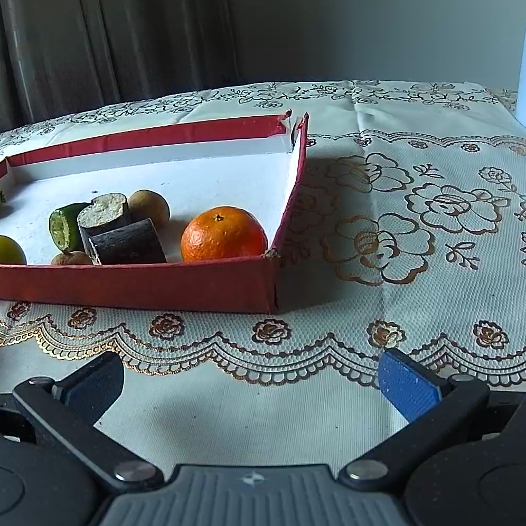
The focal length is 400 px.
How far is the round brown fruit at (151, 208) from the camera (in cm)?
25.8
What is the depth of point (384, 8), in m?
0.85
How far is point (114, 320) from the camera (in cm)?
19.8
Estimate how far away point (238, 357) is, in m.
0.17
